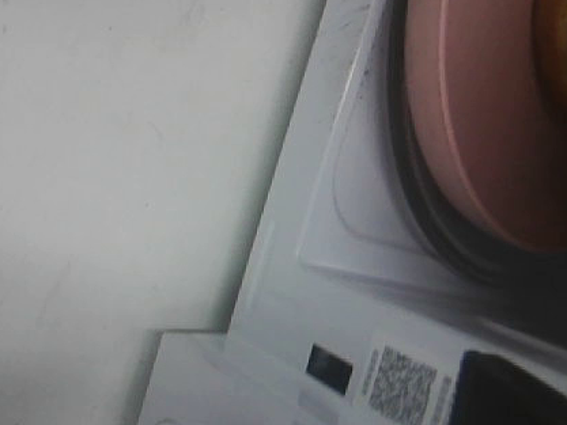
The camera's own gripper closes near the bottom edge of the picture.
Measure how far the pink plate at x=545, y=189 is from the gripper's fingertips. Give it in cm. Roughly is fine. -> 25
